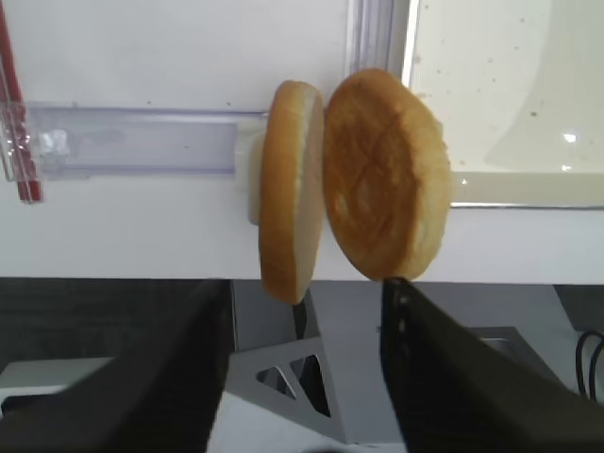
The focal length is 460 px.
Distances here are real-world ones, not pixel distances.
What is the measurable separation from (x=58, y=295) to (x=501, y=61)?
3.408 ft

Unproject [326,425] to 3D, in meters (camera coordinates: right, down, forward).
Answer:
(0.020, 0.188, 0.398)

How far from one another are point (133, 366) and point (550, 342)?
547 millimetres

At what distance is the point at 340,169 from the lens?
8.30 inches

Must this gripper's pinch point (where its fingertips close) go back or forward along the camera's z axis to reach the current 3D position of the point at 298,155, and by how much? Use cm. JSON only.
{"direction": "forward", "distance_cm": 3.1}

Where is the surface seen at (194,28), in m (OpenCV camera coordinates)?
(-0.050, -0.081, 0.214)

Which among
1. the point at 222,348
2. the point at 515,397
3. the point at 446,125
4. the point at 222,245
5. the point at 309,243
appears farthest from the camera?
the point at 222,245

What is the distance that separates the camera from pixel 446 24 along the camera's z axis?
218mm

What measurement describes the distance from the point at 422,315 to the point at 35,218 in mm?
229

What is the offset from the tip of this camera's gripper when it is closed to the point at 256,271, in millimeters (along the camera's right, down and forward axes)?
(-28, 11, 148)

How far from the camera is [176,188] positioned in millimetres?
246

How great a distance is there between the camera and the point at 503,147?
0.244 metres

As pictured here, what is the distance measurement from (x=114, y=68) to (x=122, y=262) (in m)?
0.107

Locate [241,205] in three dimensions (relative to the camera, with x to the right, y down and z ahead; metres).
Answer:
(-0.034, 0.000, 0.252)

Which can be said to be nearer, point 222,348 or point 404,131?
point 222,348

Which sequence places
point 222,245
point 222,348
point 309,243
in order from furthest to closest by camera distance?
point 222,245, point 309,243, point 222,348

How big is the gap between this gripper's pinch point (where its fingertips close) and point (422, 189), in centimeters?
6.5

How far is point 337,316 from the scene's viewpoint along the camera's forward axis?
541 mm

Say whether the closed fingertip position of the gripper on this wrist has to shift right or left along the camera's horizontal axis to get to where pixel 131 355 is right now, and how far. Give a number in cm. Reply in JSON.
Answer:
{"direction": "left", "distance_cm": 3.1}

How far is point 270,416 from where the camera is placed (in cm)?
32.6

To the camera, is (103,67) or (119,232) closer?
(103,67)

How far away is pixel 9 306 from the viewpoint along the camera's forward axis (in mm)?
1025

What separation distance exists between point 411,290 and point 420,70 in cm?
14.9

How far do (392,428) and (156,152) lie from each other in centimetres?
34.6

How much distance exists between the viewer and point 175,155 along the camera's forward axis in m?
0.238

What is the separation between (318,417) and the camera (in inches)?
15.42
